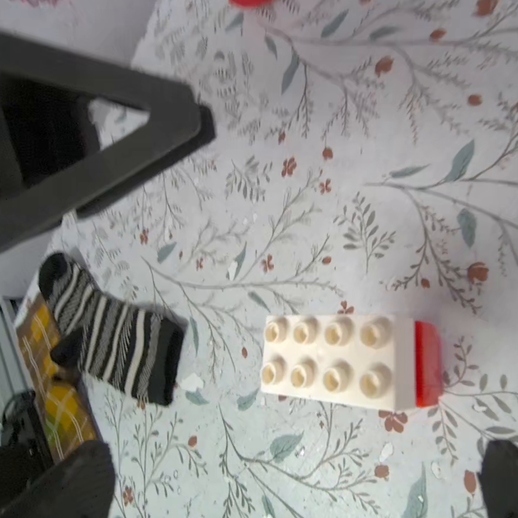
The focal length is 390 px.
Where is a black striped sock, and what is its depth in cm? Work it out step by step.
Pixel: (119, 341)
Edges: (84, 370), (125, 302)
Size in the image = sqrt((125 - 84)**2 + (370 - 302)**2) = 79 px
Physical size ~ 8.9 cm
Distance from the camera = focal length * physical size / size in the image = 390 * 8.9 / 79 = 43.9 cm
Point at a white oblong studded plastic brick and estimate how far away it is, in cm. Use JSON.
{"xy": [338, 375], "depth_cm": 14.9}
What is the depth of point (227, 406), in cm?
31.6
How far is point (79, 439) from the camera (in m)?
0.423
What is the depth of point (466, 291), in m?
0.228
